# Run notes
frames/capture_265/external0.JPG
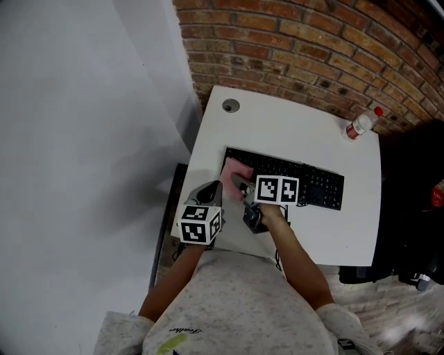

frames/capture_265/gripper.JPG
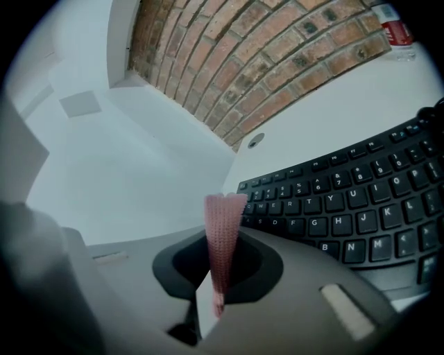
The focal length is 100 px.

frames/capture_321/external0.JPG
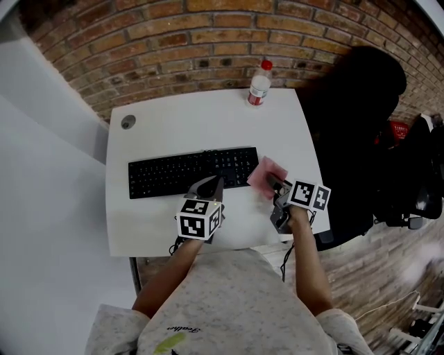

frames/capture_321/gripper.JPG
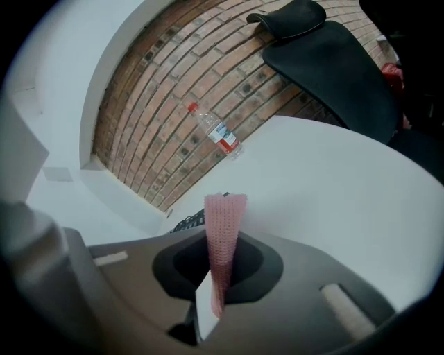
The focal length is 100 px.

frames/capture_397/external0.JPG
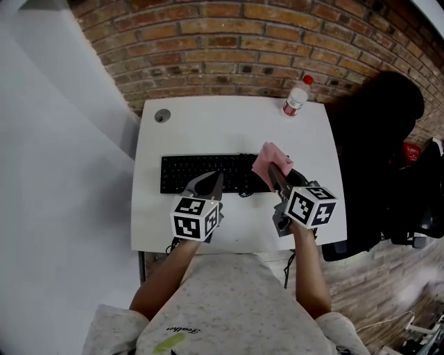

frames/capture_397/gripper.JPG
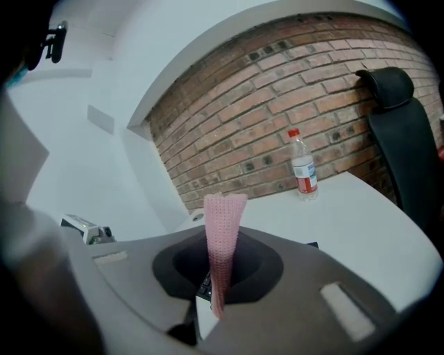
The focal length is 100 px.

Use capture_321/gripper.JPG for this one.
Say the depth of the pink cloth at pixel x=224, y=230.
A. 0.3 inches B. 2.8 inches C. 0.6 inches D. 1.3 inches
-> B. 2.8 inches
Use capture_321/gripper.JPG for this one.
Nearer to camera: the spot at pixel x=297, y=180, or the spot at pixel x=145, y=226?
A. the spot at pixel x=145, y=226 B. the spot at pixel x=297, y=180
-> B. the spot at pixel x=297, y=180
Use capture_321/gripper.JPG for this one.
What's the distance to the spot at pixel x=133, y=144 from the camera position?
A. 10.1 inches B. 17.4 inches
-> B. 17.4 inches
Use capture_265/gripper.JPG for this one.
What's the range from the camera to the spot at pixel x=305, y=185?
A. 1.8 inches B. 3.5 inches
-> B. 3.5 inches
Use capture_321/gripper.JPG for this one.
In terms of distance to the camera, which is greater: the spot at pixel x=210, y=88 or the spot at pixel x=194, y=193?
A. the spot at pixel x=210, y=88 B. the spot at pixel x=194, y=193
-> B. the spot at pixel x=194, y=193
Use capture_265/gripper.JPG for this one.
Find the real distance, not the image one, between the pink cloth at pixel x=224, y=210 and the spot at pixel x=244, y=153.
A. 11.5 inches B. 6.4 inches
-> A. 11.5 inches
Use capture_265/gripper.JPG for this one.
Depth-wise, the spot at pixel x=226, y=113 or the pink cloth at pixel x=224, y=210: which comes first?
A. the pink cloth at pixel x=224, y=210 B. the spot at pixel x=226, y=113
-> A. the pink cloth at pixel x=224, y=210
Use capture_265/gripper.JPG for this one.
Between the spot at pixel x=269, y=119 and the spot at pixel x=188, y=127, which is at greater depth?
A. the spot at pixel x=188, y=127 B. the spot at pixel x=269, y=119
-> A. the spot at pixel x=188, y=127
